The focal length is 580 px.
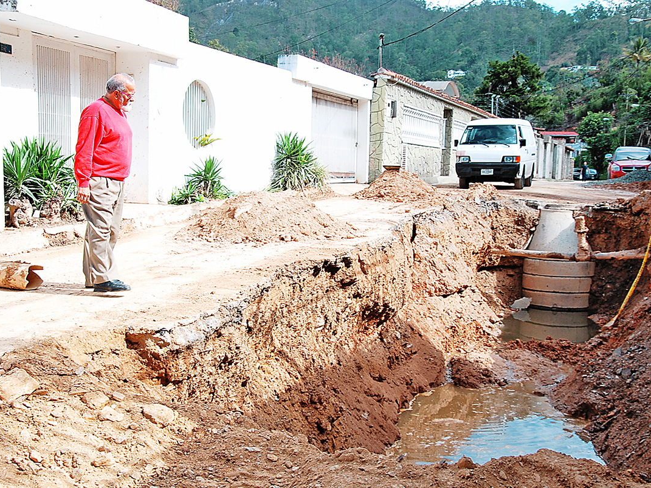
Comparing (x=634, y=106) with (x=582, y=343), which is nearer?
(x=582, y=343)

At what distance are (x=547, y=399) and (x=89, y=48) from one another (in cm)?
855

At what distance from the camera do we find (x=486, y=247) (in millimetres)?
10542

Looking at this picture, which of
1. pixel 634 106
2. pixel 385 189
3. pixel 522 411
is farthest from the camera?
pixel 634 106

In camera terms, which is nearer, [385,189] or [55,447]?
[55,447]

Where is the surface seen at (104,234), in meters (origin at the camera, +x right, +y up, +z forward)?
(-1.82, 0.08, 4.76)

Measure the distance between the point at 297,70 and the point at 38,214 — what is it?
8.27m

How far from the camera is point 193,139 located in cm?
1125

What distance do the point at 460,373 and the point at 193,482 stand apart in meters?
5.15

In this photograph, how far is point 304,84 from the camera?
48.3 feet

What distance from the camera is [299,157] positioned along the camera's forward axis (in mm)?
13670

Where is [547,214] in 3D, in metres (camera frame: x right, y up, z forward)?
(4.10, 0.55, 10.83)

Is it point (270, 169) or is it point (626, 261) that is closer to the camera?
point (626, 261)

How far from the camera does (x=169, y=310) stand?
4.34m

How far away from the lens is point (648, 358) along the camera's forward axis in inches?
249

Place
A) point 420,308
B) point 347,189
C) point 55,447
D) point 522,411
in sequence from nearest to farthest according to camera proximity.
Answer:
point 55,447
point 522,411
point 420,308
point 347,189

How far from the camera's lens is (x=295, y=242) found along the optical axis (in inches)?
287

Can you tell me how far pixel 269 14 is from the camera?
252ft

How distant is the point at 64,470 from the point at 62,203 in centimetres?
575

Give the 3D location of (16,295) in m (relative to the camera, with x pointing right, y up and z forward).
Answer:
(-2.57, -0.43, 4.77)

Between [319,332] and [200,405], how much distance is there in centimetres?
232

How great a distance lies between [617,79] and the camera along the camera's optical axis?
53585 millimetres

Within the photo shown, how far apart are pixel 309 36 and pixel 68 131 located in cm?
6288
